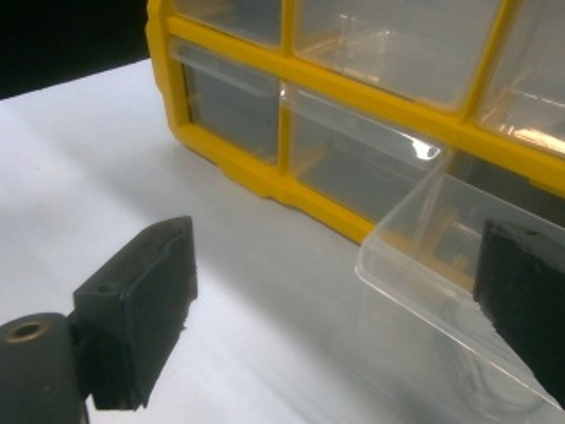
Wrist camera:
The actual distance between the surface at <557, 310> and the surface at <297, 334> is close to 18.0 centimeters.
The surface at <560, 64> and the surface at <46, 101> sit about 47.6 centimeters from each other.
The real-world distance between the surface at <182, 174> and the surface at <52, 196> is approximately 10.6 centimeters.
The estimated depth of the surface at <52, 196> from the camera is 32.2 centimeters.
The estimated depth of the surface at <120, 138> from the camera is 38.8 centimeters.
